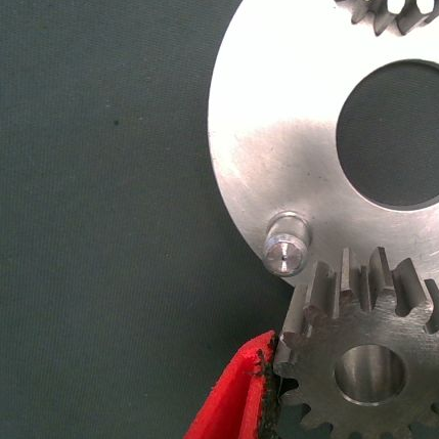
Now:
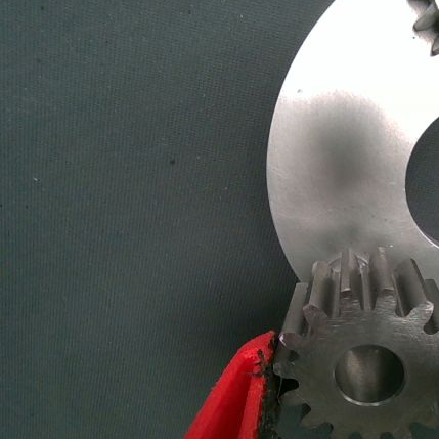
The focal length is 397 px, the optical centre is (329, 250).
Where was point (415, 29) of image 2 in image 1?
[335, 0]
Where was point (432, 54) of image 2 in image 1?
[352, 23]
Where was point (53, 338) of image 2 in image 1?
out of view
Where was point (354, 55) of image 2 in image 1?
[278, 24]
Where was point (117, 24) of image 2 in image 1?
out of view
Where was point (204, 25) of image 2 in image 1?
out of view
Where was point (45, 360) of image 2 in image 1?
out of view
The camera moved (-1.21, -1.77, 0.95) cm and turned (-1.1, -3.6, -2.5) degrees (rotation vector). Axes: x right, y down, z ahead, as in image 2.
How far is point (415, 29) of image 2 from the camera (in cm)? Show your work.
Same point in image 1: (335, 0)
Lens distortion: too large to triangulate
Estimated depth ≈ 10.7 cm
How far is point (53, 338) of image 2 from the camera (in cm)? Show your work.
Same point in image 1: out of view, so can't triangulate
Estimated depth ≈ 15.5 cm
